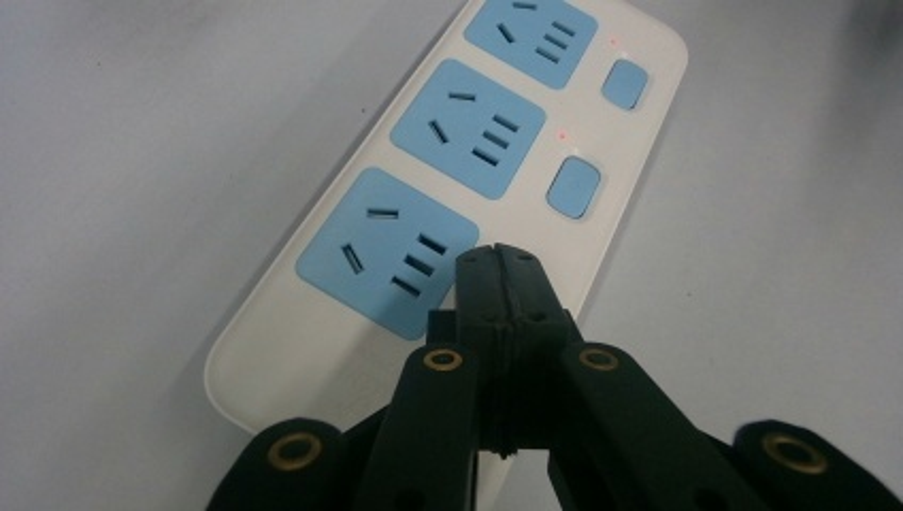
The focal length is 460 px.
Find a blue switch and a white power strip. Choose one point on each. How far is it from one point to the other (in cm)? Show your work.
Blue switch: pixel (629, 77), depth ~ 14.3 cm
White power strip: pixel (499, 156), depth ~ 12.7 cm
Difference across the image ~ 5.1 cm
Depth difference = 14.3 - 12.7 = 1.6 cm
Total distance = sqrt(difference across the image**2 + depth difference**2) = sqrt(5.1**2 + 1.6**2) = 5.3 cm
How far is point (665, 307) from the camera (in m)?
0.153
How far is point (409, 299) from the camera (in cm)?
11.1
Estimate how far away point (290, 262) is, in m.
0.110
